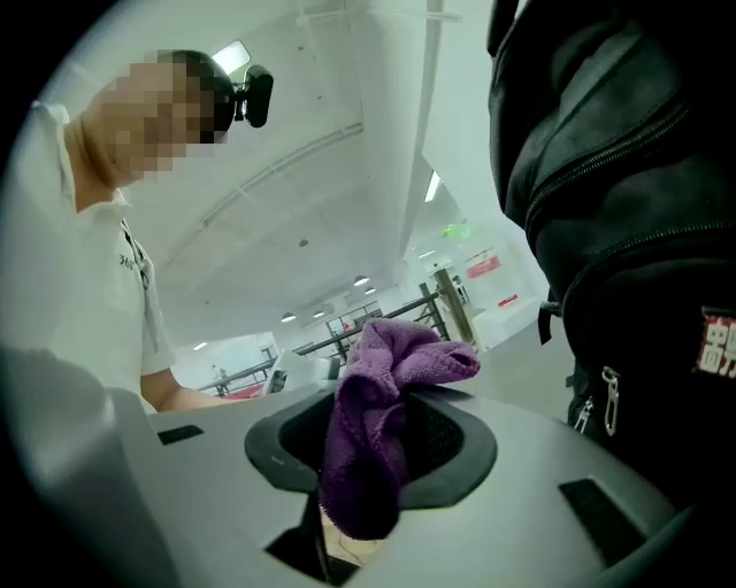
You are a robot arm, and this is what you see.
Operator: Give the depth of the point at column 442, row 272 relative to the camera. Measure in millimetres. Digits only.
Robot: 2253
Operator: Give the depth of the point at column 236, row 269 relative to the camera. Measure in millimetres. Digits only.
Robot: 3325
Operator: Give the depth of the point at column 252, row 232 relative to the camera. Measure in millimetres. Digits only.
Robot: 2909
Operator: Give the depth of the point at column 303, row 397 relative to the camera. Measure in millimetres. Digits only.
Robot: 79
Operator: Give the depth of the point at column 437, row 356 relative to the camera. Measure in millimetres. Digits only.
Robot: 95
